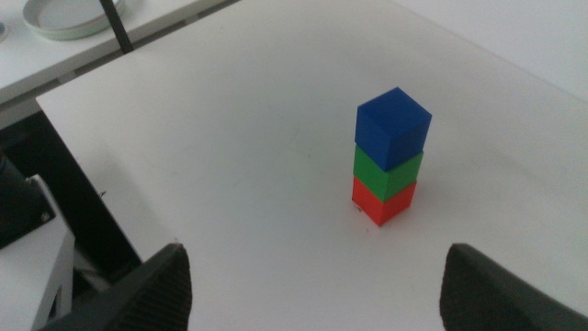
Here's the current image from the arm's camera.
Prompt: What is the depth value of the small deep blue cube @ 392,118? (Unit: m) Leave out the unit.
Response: 0.380

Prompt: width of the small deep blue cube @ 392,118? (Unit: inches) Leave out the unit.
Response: 2.7

